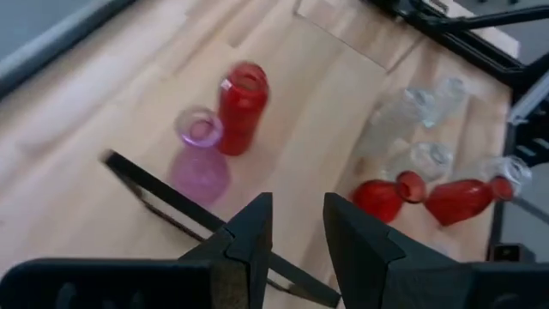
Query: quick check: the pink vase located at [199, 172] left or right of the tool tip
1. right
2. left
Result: 2. left
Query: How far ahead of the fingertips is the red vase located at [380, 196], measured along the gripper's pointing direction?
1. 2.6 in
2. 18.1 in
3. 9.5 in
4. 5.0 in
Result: 3. 9.5 in
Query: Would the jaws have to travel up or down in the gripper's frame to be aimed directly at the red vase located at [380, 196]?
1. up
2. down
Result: 2. down
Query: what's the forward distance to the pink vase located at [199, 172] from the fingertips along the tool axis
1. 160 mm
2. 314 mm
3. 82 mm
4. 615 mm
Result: 1. 160 mm
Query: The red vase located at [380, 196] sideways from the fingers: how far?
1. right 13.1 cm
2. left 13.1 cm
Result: 1. right 13.1 cm
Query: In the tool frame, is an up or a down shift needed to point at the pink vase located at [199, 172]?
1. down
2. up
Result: 1. down
